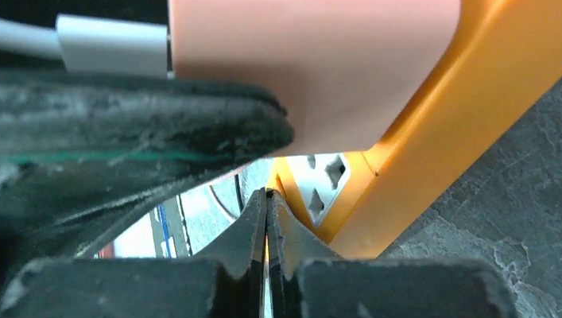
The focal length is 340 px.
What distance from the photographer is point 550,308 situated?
102 mm

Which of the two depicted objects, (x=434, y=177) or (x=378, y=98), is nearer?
(x=378, y=98)

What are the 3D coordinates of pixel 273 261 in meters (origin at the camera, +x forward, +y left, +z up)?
(0.077, 0.002, -0.023)

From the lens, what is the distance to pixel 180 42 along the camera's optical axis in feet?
0.138

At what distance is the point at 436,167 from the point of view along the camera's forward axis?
0.271ft

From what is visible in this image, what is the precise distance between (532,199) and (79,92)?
0.400 feet

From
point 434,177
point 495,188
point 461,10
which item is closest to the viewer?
point 461,10

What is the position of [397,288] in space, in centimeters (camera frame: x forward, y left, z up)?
(3.2, -1.1, -1.2)

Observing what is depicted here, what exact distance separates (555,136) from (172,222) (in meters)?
0.372

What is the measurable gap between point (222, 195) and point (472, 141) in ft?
0.764

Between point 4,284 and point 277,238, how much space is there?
0.205 feet

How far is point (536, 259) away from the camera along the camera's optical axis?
10.5 cm

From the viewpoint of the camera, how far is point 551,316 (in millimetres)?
102

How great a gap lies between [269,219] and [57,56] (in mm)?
73

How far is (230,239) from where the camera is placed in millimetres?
89

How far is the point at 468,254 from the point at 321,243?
65mm

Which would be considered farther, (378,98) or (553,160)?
(553,160)

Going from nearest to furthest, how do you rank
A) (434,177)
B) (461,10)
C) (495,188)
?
(461,10) → (434,177) → (495,188)

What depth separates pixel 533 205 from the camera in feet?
0.346

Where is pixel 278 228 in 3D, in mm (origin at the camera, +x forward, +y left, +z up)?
(97, 1, -20)

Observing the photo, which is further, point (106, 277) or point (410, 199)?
point (410, 199)

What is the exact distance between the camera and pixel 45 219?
2.53 inches

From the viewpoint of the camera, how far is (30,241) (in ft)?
0.231
